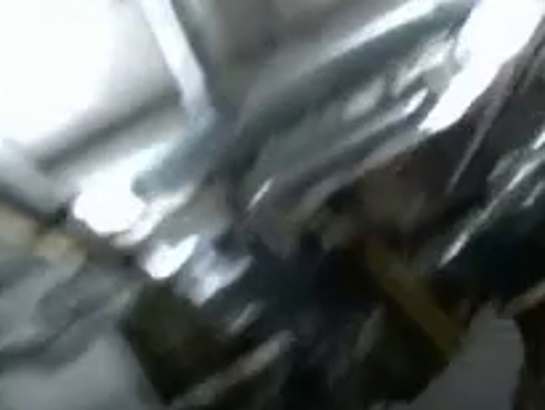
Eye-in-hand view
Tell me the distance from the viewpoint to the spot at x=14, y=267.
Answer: 15.8 ft
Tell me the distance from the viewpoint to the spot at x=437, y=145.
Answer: 16.0 ft
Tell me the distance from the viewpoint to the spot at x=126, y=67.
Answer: 12.8 ft
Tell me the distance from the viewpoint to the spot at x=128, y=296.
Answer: 15.8 ft
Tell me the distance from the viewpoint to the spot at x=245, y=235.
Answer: 16.0 ft
